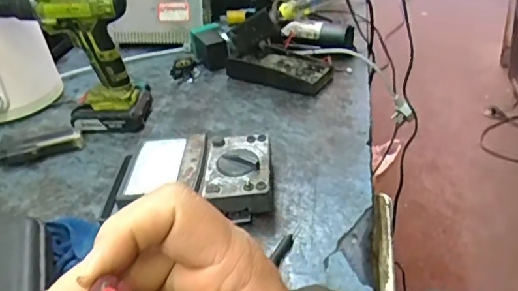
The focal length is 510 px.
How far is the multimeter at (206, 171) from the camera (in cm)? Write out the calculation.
Edge pixels: (119, 184), (273, 183)
True size: about 17.8 cm
Size in pixels = sqrt((273 - 119)^2 + (184 - 183)^2) = 154 px
Depth = focal length * true size / size in pixels = 510 * 17.8 / 154 = 58.9 cm
